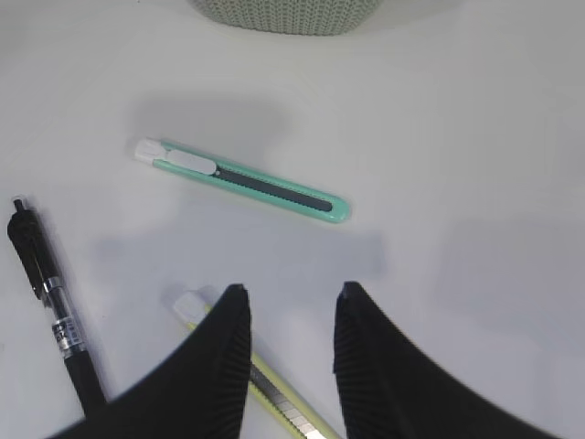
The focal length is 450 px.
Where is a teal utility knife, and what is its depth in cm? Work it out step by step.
Pixel: (177, 159)
Opposite edges: (136, 145), (348, 215)
Apparent span = √((348 − 136)² + (215 − 145)²) = 223 px
Physical span ≈ 12.9 cm
Distance from the camera = focal length × physical span ÷ apparent span = 450 × 12.9 ÷ 223 = 26.0 cm
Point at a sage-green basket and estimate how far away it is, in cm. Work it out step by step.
Pixel: (302, 17)
Opposite edges: (209, 17), (366, 17)
Apparent span = 366 − 209 = 157 px
Physical span ≈ 10.0 cm
Distance from the camera = focal length × physical span ÷ apparent span = 450 × 10.0 ÷ 157 = 28.7 cm
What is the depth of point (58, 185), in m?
0.265
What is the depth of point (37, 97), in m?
0.281
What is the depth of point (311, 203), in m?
0.259
